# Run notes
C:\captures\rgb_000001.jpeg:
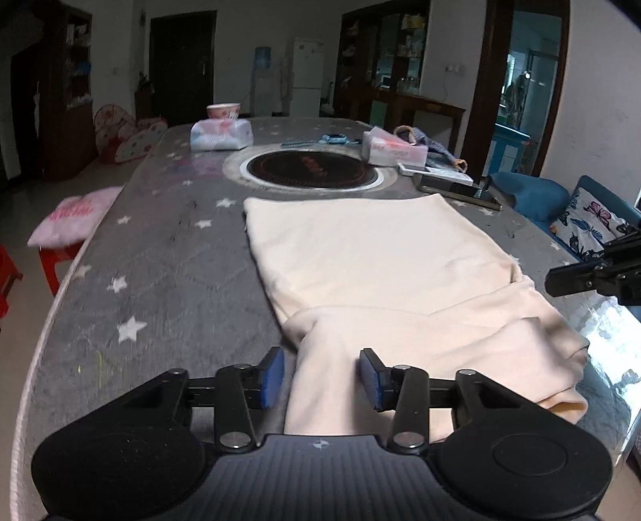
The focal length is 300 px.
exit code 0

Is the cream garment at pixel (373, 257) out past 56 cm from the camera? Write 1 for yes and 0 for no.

0

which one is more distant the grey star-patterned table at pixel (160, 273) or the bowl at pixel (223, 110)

bowl

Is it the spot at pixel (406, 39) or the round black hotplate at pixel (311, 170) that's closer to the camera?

round black hotplate at pixel (311, 170)

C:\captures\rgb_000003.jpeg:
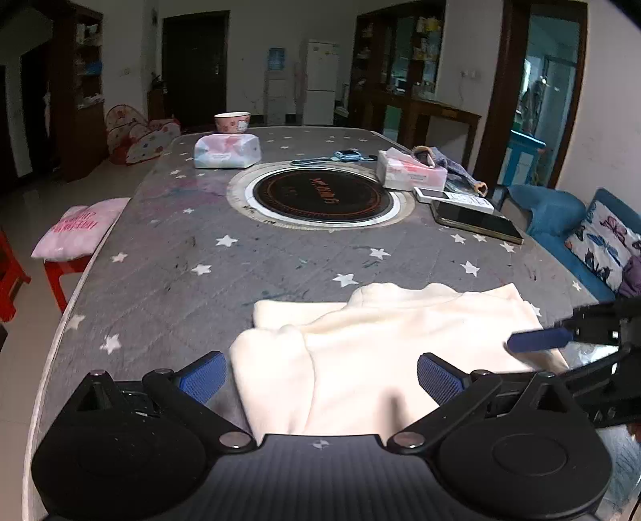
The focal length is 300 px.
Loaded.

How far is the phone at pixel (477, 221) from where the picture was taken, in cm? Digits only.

42.5

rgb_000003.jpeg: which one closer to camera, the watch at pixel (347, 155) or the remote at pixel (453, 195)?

remote

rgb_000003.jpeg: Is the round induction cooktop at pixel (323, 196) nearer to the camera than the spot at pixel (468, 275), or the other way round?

spot at pixel (468, 275)

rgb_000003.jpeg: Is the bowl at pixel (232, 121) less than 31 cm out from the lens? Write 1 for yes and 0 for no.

0

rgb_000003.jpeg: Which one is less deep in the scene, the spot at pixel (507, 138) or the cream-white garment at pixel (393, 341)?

cream-white garment at pixel (393, 341)

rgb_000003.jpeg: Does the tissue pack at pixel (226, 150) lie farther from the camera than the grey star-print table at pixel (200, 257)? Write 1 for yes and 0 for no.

1

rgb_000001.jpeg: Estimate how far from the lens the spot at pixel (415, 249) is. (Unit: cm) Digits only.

29.7

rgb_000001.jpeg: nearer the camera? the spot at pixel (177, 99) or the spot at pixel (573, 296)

spot at pixel (573, 296)

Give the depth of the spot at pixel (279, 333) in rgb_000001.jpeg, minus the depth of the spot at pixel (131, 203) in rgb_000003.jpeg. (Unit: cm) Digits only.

-21.6

